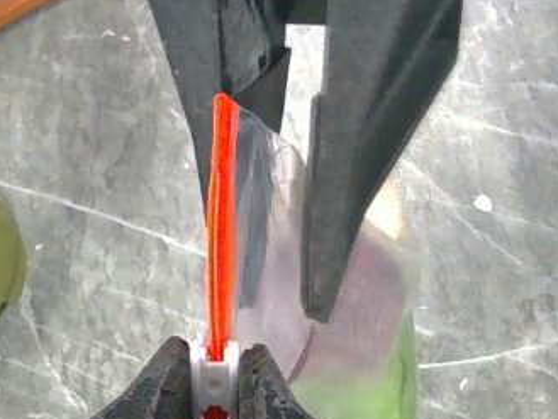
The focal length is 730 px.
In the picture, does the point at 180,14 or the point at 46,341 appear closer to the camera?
the point at 180,14

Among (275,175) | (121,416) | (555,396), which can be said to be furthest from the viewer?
(555,396)

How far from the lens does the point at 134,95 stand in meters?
0.498

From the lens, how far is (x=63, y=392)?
0.417 metres

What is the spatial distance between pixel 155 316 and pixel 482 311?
0.185m

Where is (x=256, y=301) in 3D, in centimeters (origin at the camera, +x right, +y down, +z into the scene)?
(-0.5, 1.9, 15.3)

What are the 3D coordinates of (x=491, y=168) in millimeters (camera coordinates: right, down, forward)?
(120, -22, 424)

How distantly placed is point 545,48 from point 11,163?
1.146 ft

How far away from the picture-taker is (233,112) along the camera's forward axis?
0.141 m

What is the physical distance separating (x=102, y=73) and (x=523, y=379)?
336mm

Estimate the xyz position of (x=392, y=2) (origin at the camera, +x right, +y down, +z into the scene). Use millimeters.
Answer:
(19, -35, 129)

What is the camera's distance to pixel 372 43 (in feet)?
0.437

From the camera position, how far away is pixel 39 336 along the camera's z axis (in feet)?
1.430

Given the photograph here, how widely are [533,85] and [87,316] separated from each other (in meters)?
0.298

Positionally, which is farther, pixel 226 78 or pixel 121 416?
pixel 226 78

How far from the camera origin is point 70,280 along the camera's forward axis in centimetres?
44.8

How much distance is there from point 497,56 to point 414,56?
333 millimetres

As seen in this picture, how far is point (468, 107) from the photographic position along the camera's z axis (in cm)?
44.3

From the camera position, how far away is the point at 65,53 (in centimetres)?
52.7

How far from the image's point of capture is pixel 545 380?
36.9cm

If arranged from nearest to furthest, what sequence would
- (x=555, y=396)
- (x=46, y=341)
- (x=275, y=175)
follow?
(x=275, y=175) < (x=555, y=396) < (x=46, y=341)

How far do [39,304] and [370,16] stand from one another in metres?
0.366
